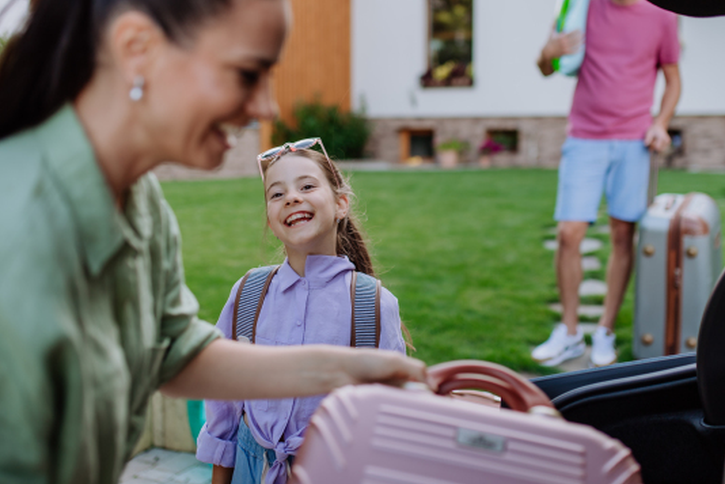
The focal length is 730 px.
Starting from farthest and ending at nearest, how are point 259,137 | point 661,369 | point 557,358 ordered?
point 259,137, point 557,358, point 661,369

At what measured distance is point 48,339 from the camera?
0.82 metres

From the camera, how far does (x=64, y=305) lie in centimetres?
85

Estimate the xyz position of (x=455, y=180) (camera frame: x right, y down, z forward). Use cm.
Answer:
(164, -109, 1288)

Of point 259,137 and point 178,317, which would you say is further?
point 259,137

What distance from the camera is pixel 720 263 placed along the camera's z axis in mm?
3567

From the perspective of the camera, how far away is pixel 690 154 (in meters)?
17.1

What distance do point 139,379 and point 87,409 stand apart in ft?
0.74

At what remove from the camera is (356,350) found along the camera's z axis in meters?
1.26

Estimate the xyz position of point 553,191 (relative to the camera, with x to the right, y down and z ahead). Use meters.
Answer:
(2.86, -0.76, 10.96)

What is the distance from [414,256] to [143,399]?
17.0 feet

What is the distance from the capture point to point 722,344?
5.04 feet

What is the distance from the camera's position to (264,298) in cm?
199

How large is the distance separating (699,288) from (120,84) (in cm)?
299

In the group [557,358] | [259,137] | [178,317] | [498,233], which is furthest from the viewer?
[259,137]

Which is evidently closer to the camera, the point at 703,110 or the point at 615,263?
the point at 615,263

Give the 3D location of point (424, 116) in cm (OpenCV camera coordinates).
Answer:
(160, -325, 1886)

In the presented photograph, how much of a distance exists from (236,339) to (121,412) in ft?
3.28

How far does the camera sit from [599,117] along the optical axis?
3898 millimetres

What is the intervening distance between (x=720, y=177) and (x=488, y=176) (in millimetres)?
4003

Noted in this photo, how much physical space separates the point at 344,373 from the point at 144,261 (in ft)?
1.26

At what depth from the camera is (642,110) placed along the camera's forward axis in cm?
390

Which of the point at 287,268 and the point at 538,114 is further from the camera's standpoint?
the point at 538,114
